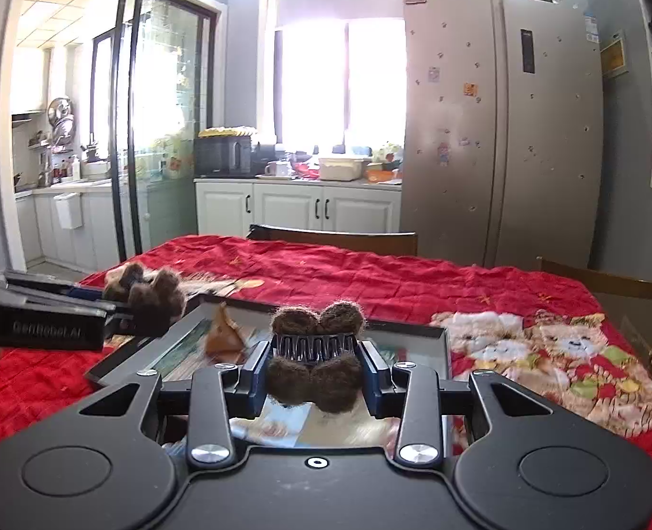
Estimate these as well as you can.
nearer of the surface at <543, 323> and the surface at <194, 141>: surface at <543, 323>
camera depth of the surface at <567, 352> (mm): 379
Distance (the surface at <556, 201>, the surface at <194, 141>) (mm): 2164
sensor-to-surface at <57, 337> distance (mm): 121
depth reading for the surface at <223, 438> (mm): 60
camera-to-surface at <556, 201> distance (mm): 1267
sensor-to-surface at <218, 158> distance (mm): 2152
